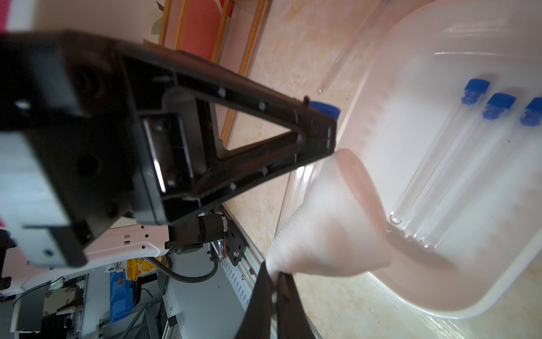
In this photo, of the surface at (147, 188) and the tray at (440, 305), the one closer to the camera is the surface at (147, 188).
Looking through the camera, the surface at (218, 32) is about 55.1 cm away.
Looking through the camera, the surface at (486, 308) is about 13.9 cm away.
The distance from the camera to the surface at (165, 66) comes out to 6.1 cm.
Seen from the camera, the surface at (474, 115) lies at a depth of 19.1 cm.
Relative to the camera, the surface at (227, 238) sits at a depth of 47.3 cm.
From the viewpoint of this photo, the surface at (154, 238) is 35.7 cm away.
